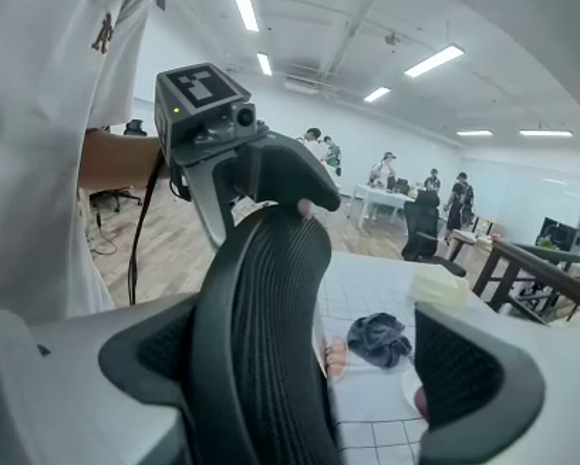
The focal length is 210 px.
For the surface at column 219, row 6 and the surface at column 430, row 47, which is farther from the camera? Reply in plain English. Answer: Measured from the camera, the farther of the surface at column 219, row 6 and the surface at column 430, row 47 is the surface at column 219, row 6.
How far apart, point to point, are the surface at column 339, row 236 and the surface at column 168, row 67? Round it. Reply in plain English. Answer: A string stretched from the surface at column 339, row 236 to the surface at column 168, row 67 would measure 4.1 meters.
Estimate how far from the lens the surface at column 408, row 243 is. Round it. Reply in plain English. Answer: The surface at column 408, row 243 lies at roughly 1.9 meters from the camera.
